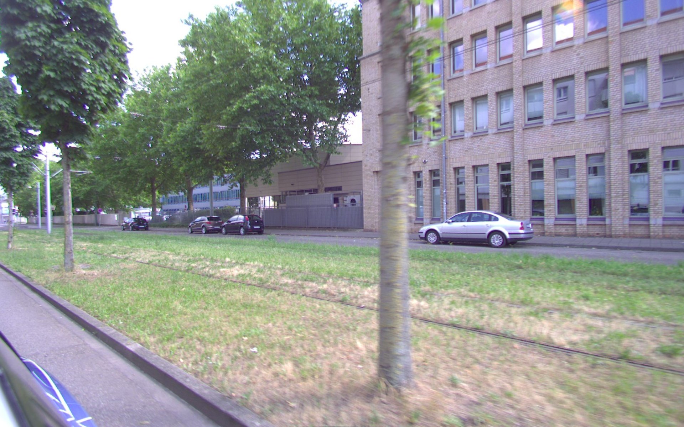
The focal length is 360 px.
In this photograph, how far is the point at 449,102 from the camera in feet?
6.96

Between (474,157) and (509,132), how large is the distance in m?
2.00

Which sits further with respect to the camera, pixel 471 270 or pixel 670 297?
pixel 471 270

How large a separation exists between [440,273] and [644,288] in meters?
3.39

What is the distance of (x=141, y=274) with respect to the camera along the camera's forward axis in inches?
340

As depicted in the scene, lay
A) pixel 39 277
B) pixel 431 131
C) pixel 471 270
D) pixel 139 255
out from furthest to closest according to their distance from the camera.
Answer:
pixel 139 255
pixel 39 277
pixel 471 270
pixel 431 131

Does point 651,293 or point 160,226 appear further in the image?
point 160,226

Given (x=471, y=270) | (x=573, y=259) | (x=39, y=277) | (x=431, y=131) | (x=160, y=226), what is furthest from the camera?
(x=160, y=226)

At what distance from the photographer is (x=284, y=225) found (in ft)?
95.9

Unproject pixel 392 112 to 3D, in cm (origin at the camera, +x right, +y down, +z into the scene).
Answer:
(36, -63, 230)

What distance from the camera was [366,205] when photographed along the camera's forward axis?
76.5ft

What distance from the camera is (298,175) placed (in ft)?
106

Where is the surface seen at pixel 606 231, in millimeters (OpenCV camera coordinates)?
(11578, 794, 15242)

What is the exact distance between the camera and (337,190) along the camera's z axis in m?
29.4

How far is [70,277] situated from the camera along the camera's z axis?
817 cm

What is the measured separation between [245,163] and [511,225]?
20.5 m

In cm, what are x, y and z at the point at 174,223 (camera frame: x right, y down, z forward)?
(-2089, 139, 4571)

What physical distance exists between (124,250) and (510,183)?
61.2ft

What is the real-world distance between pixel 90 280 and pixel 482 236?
42.0 feet

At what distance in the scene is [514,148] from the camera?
17.3 meters

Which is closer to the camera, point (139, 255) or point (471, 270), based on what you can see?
point (471, 270)

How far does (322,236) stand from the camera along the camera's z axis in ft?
74.3

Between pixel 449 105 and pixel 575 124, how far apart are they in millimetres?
17136
